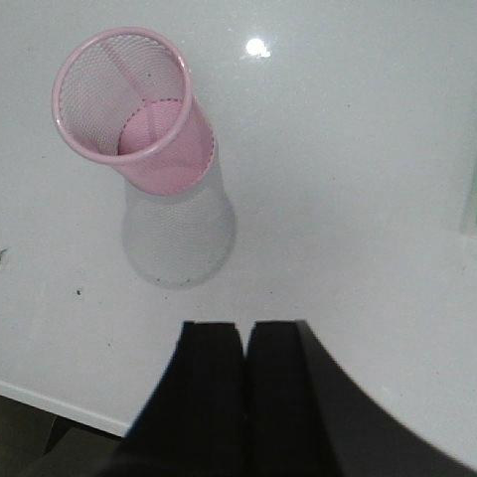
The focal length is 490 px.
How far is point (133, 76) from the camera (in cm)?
35.0
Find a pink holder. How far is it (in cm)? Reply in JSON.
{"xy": [126, 111], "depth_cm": 38.5}
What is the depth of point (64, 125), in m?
0.302
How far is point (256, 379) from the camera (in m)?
0.093
